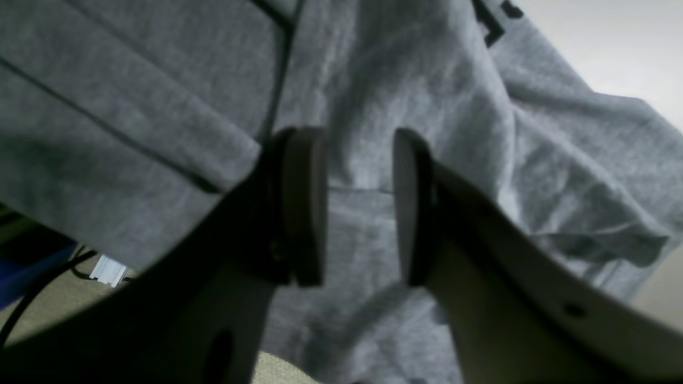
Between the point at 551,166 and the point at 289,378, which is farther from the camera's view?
the point at 289,378

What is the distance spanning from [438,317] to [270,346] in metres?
0.098

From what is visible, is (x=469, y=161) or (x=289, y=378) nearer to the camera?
(x=469, y=161)

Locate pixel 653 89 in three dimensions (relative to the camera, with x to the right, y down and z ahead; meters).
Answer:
(0.198, -0.065, 0.220)

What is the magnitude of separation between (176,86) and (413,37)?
11.4 cm

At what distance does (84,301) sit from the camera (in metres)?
0.977

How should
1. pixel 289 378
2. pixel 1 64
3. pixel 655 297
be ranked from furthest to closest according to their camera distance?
pixel 289 378
pixel 655 297
pixel 1 64

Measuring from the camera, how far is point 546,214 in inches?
7.74

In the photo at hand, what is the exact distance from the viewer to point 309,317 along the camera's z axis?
0.202 m

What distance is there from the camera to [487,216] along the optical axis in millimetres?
77

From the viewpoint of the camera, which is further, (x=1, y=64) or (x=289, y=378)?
(x=289, y=378)

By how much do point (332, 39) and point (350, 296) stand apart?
134 millimetres

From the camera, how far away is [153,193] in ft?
0.574

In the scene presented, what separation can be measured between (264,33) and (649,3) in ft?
0.744

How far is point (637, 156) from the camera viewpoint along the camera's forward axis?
0.710 ft

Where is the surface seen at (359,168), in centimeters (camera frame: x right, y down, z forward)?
(1.0, -1.3, 19.2)

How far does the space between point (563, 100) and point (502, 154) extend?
0.058 m

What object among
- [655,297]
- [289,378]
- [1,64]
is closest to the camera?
[1,64]

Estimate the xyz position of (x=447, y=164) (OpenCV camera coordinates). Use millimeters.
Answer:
(58, -15, 197)

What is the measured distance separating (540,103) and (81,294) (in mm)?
1137

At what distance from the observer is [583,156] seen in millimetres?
188

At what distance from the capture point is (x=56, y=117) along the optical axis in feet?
0.546

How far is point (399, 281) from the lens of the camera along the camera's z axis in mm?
203
